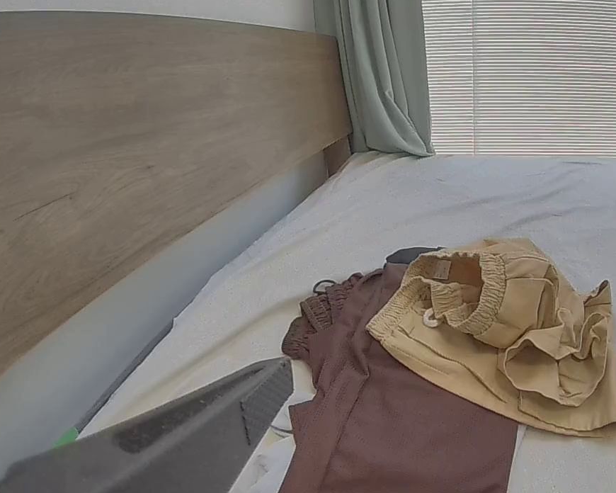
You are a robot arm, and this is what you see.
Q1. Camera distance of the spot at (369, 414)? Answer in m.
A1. approx. 0.370 m

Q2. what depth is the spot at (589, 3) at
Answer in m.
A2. approx. 0.918 m

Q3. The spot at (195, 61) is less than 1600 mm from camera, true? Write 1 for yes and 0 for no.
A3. 1

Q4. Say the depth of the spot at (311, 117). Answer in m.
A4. approx. 1.149 m

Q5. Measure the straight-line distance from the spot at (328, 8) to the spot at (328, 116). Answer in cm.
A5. approx. 42.5 cm

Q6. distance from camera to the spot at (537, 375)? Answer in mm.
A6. approx. 349 mm

